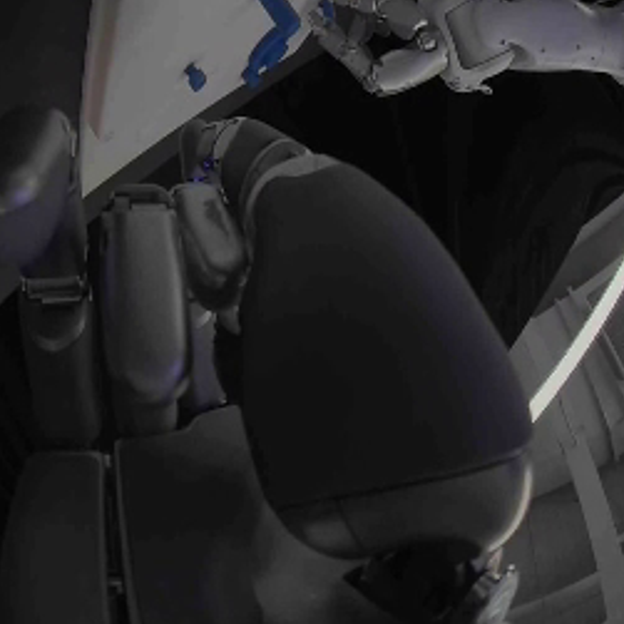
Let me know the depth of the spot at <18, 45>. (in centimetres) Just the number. 8.0
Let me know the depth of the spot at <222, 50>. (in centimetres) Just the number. 22.2
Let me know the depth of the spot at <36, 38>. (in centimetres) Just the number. 8.5
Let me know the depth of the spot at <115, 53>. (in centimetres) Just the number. 11.4
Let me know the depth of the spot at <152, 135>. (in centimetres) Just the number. 27.7
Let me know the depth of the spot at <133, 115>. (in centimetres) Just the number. 17.9
